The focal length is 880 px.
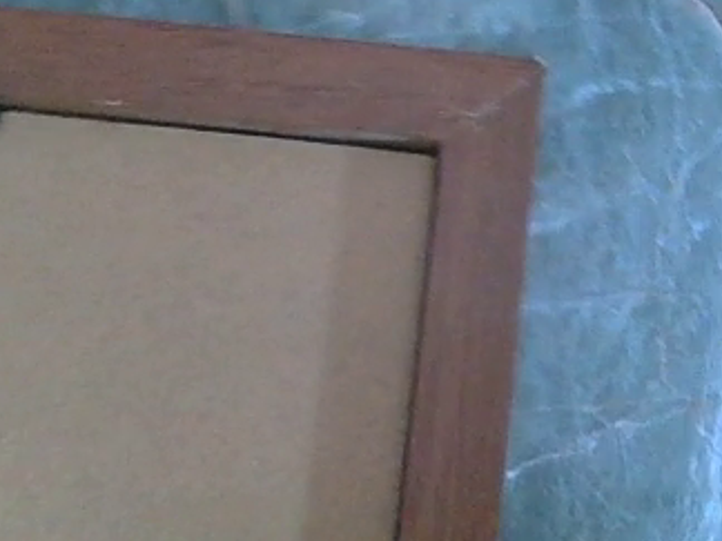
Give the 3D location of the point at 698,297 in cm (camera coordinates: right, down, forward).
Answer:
(5.9, 0.5, 15.1)

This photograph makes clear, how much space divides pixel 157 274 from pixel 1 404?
1.40 inches

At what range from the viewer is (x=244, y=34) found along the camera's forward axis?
0.516 feet

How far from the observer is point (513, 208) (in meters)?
0.147

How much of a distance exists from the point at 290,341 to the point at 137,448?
0.107 feet

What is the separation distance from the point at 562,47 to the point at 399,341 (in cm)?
6.1

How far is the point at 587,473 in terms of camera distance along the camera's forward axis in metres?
0.148

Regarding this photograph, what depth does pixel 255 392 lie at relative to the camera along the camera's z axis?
153 millimetres

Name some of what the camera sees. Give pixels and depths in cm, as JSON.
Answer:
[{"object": "dark wooden moulding", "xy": [449, 466], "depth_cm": 14.3}]

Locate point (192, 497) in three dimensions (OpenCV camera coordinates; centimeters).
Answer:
(-2.9, 3.9, 15.1)

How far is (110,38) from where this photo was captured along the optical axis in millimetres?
158

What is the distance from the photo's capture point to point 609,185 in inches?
6.08

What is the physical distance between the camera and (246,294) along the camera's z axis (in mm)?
155

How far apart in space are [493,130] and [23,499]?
103 mm

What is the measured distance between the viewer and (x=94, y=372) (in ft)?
0.508
